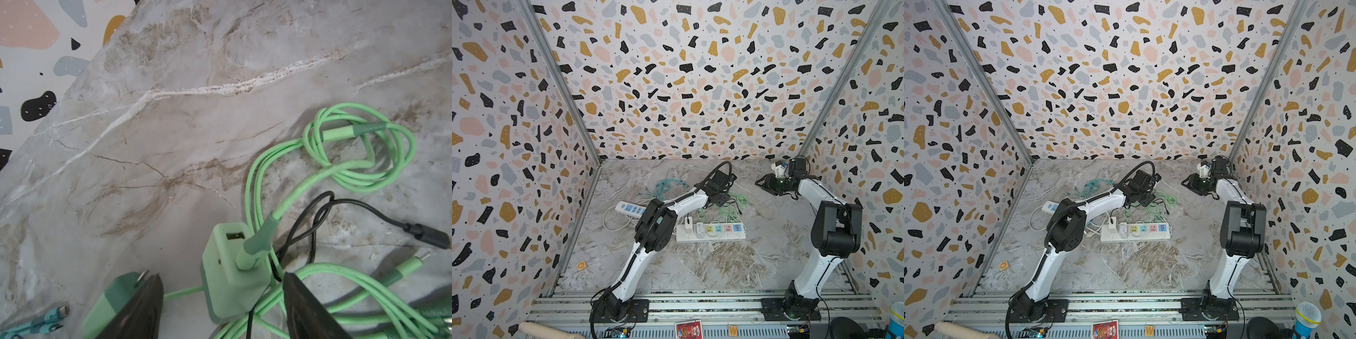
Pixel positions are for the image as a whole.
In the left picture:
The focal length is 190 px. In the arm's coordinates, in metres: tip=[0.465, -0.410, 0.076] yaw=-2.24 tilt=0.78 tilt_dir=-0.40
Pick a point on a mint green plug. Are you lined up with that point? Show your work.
Mint green plug: pixel (228, 273)
Where the gripper would land if it went straight down: (224, 283)
Gap right in the picture ≈ 0.002 m
Gap up in the picture ≈ 0.004 m
Picture right, in the arm's axes = (cos(yaw), sin(yaw)) = (cos(-2.24), sin(-2.24)) = (-0.620, -0.784)
Picture up, in the arm's axes = (-sin(yaw), cos(yaw)) = (0.784, -0.620)
Move = gap right · picture right + gap up · picture up = 0.002 · (-0.620, -0.784) + 0.004 · (0.784, -0.620) = (0.002, -0.004) m
Target = tip + move = (0.465, -0.410) + (0.002, -0.004) = (0.467, -0.414) m
Length of the move = √(0.002² + (-0.004)²) = 0.004 m
Lined up (within 0.02 m)? 0.004 < 0.02, so yes
